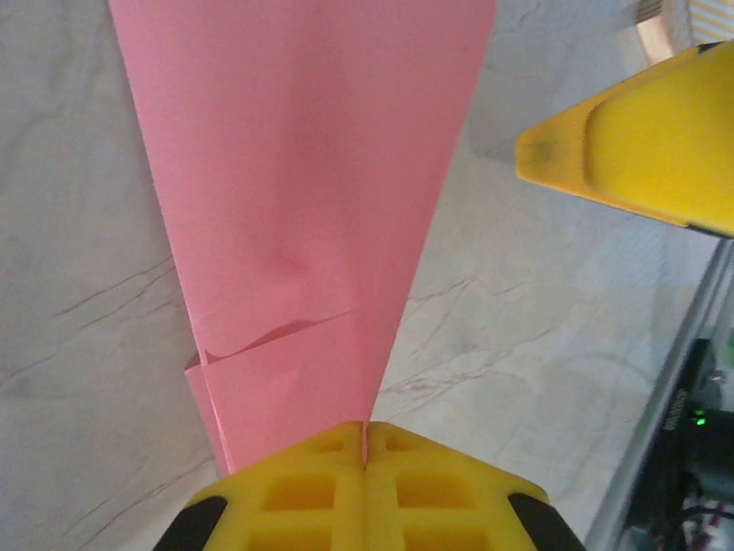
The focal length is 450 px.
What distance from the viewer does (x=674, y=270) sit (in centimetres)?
34.9

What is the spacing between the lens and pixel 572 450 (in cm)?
22.4

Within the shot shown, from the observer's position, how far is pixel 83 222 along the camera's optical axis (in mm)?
88

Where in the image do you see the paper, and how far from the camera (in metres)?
(299, 172), 0.119 metres

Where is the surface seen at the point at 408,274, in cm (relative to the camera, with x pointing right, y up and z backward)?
(1.6, 0.1, -14.9)

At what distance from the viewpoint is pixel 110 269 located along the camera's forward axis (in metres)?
0.091

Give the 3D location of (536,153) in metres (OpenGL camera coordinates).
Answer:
(0.062, 0.044, -0.158)

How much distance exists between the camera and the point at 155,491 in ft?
0.312

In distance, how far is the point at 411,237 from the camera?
150 millimetres

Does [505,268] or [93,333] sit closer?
[93,333]

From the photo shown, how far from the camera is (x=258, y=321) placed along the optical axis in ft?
0.366

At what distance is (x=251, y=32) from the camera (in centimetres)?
10.8

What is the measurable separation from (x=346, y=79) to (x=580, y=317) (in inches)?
6.94

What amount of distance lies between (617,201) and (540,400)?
0.151 m

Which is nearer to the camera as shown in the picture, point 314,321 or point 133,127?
point 133,127

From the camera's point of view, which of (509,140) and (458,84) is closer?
(458,84)

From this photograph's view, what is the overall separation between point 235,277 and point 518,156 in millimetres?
110

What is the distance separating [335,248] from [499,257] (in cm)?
8.5
